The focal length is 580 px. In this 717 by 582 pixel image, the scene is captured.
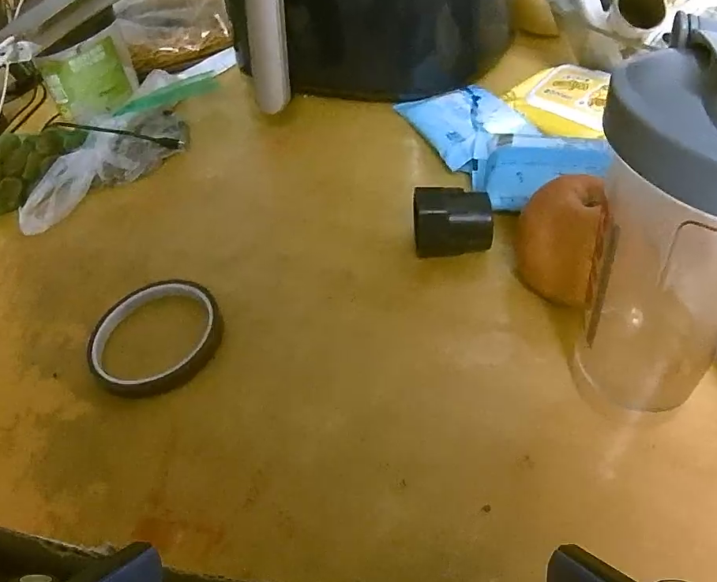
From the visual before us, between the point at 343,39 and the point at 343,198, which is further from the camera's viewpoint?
the point at 343,39

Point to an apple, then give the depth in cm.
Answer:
[563,237], 31.0 cm

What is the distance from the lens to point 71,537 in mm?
272

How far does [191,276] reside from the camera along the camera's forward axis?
1.308 feet

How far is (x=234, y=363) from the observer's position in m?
0.341

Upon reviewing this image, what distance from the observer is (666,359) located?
0.788ft

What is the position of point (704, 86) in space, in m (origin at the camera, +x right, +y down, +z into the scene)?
(0.111, -0.073, 0.163)

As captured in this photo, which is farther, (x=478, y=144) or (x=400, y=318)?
(x=478, y=144)

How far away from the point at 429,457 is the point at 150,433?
0.513 feet

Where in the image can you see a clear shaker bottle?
[698, 228]

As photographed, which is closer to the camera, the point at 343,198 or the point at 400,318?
the point at 400,318

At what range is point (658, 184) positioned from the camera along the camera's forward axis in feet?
0.598

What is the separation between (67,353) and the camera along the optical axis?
14.36 inches

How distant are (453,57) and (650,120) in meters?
0.356

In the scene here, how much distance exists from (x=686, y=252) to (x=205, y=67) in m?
0.578

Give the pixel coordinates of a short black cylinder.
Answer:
[453,223]

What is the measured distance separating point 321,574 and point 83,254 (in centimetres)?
32.0

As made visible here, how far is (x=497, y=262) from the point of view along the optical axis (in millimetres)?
375

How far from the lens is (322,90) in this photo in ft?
1.767

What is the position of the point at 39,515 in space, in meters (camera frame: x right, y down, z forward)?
(-0.182, 0.120, 0.283)
